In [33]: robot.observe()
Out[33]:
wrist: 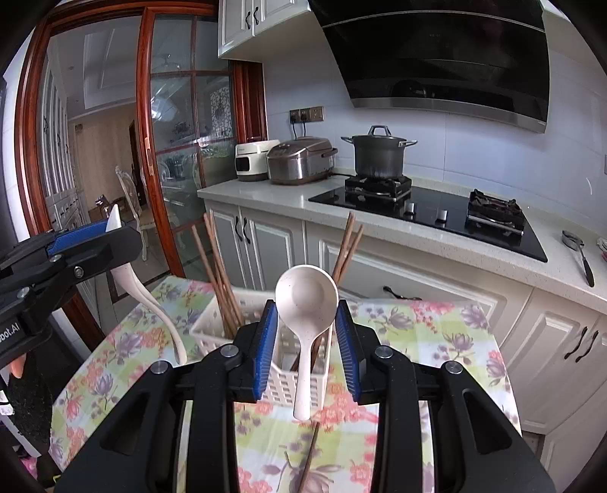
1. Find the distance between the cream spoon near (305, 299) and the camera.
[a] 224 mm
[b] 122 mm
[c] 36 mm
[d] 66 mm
b
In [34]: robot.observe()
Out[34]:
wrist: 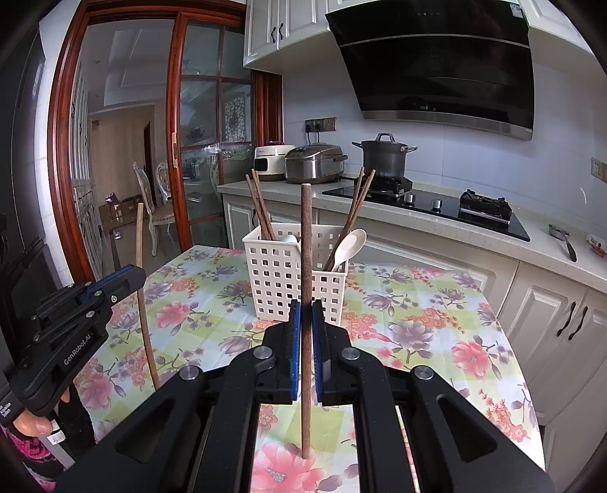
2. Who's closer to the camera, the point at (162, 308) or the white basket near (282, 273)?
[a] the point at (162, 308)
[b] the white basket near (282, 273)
b
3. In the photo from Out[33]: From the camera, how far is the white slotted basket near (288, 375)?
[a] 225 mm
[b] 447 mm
a
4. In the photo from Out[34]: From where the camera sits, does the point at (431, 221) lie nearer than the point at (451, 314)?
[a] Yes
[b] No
b
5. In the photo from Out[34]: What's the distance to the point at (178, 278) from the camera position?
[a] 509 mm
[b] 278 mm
a
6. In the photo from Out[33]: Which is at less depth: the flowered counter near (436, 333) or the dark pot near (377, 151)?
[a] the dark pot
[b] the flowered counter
b
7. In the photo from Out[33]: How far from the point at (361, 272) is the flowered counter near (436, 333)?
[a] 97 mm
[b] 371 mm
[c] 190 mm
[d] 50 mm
b
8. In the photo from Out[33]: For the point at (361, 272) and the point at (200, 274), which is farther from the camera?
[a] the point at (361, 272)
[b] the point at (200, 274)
b
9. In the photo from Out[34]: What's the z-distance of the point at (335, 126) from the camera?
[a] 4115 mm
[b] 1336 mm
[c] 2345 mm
b
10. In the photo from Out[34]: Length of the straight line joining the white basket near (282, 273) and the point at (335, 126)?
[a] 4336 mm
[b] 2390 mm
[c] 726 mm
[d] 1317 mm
d
